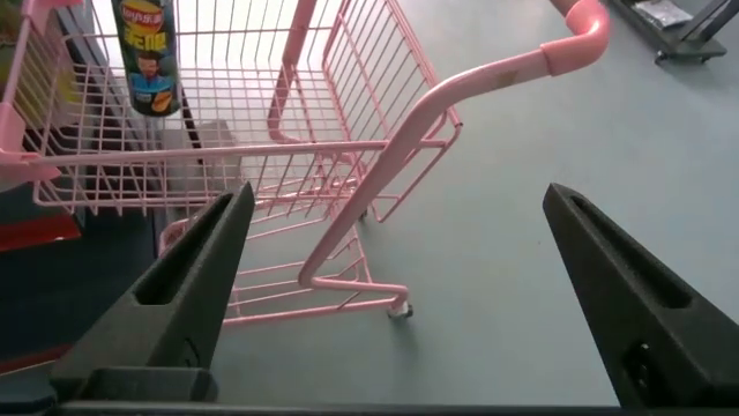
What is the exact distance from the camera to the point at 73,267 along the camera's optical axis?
0.877 metres

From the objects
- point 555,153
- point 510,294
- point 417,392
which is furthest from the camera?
point 555,153

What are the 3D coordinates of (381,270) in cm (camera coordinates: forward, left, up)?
(117.3, -4.7, -19.1)

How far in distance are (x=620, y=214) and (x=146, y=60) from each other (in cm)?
168.1

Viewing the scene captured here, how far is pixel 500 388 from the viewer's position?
1.057 meters

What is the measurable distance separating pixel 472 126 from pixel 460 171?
0.830 ft

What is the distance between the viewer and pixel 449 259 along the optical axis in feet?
4.088

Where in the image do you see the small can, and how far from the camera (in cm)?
[149,56], 46.9 cm

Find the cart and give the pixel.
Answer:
(346, 150)

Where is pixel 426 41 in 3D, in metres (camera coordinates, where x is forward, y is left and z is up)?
(1.935, -0.310, 0.867)

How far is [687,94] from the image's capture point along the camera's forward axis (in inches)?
80.60

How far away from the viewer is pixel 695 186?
1682 millimetres

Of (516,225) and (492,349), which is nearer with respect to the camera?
(492,349)

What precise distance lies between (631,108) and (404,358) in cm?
174.7

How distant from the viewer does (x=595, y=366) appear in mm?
1131

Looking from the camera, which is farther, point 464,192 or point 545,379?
point 464,192

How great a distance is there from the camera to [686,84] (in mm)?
2088

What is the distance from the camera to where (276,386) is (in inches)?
37.65

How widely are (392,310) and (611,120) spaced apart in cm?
151.1
